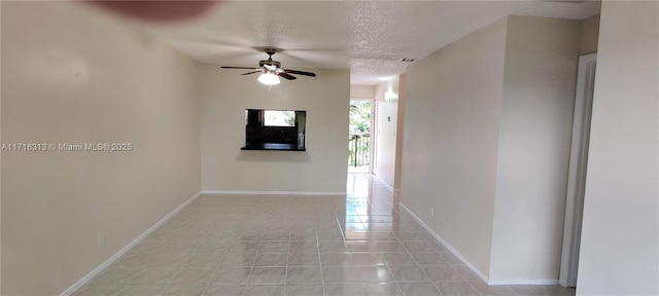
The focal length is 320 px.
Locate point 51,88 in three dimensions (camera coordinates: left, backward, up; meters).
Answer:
(1.93, -2.24, 0.41)

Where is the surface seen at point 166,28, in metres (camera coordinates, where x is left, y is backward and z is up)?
(1.68, -3.33, 1.24)

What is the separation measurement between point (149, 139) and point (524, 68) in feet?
12.9

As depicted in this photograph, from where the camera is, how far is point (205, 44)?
4078 mm

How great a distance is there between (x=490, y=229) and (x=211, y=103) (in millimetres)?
4876

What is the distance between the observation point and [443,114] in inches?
150

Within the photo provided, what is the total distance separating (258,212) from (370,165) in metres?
4.64

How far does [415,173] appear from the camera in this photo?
464 cm

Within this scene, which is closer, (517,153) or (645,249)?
(645,249)

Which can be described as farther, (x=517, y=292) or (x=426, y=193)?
(x=426, y=193)

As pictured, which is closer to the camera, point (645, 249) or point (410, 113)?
point (645, 249)

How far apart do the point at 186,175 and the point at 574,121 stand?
5040 millimetres

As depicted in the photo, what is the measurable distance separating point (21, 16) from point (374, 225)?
3.88m

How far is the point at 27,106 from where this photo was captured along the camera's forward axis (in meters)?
2.04

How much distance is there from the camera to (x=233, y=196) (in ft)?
19.0

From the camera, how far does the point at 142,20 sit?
120 inches

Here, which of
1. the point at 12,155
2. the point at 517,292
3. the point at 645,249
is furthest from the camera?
the point at 517,292

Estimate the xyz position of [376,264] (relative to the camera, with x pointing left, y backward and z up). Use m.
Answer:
(-0.45, -3.12, -1.13)

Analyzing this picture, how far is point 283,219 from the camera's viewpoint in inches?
178

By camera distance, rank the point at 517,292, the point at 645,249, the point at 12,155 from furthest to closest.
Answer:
the point at 517,292 > the point at 12,155 > the point at 645,249

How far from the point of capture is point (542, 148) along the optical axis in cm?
274

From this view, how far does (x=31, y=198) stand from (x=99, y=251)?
0.95 metres

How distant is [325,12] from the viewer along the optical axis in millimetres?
2750
